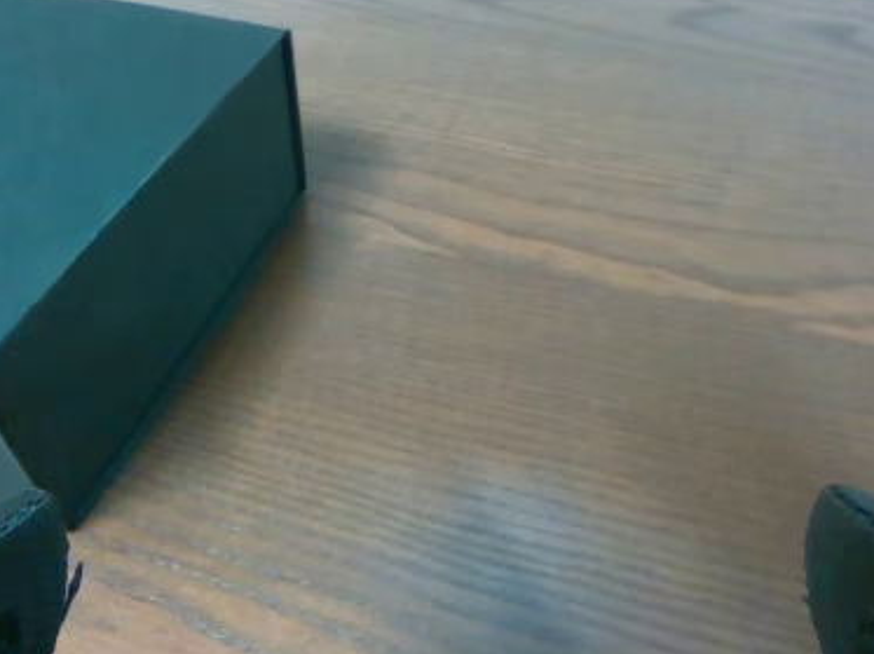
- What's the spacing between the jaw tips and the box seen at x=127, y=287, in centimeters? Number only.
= 17.2
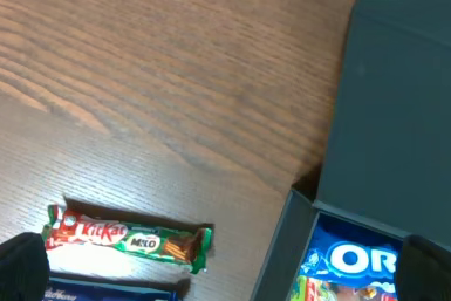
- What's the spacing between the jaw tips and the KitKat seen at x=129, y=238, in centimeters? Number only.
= 23.5
